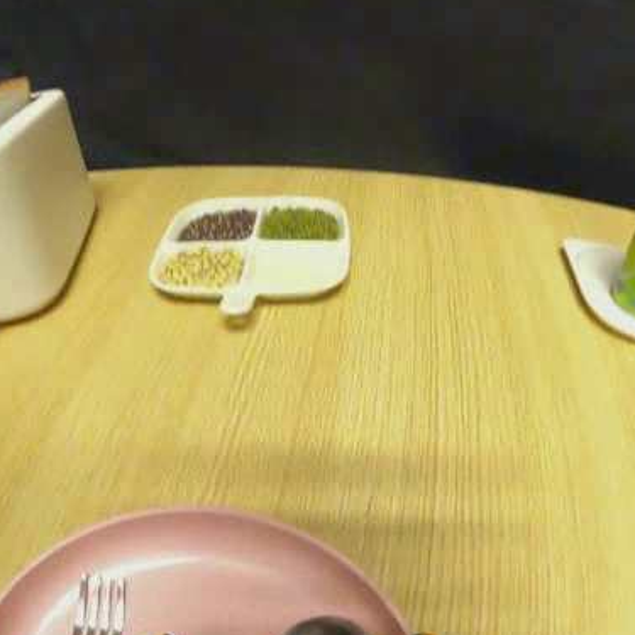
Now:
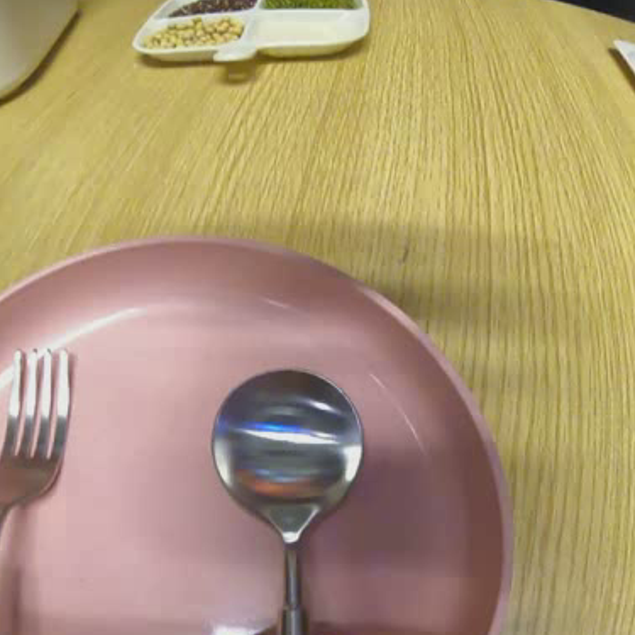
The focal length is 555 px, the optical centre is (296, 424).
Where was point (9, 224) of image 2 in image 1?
[57, 454]
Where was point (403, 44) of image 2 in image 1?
[378, 276]
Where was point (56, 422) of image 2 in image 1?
[113, 631]
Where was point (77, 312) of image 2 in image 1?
[125, 549]
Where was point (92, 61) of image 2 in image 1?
[114, 281]
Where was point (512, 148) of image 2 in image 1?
[459, 392]
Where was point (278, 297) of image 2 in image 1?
[274, 547]
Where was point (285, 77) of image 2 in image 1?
[278, 323]
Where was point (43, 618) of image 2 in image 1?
out of view
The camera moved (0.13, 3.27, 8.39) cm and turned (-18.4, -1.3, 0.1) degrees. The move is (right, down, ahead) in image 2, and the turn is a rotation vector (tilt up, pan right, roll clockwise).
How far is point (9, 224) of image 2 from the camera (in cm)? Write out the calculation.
In image 1: (57, 454)
Lens distortion: too large to triangulate
Depth by eye ≈ 23.7 cm
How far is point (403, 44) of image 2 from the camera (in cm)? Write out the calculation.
In image 1: (378, 276)
Lens distortion: too large to triangulate
Depth by eye ≈ 29.2 cm
